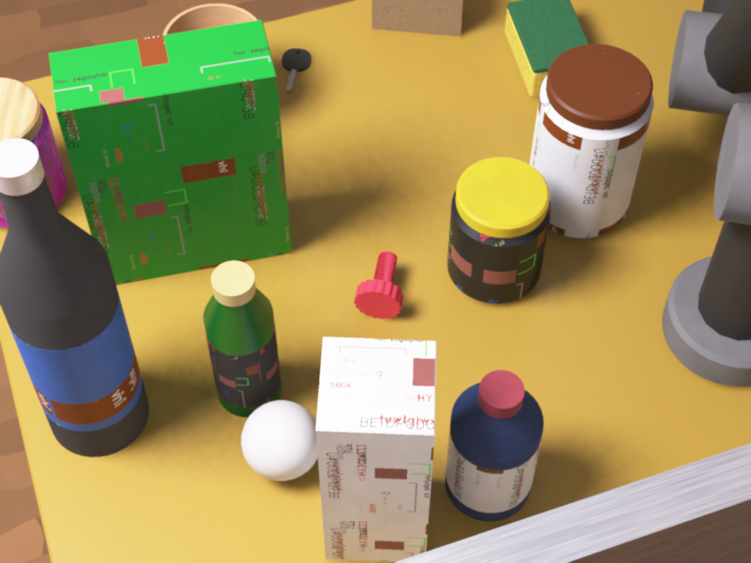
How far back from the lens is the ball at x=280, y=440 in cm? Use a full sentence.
The ball at x=280, y=440 is at a depth of 94.3 cm.
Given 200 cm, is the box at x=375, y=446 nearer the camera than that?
yes
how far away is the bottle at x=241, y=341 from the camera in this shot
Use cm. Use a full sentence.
The estimated depth of the bottle at x=241, y=341 from the camera is 93.1 cm.
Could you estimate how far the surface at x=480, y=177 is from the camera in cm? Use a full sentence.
Looking through the camera, the surface at x=480, y=177 is about 102.3 cm away.
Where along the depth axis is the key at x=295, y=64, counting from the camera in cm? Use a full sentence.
From where the picture was taken, the key at x=295, y=64 is about 123.2 cm away.
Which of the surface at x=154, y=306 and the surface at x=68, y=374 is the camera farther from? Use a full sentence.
Of the surface at x=154, y=306 and the surface at x=68, y=374, the one with the larger depth is the surface at x=154, y=306.
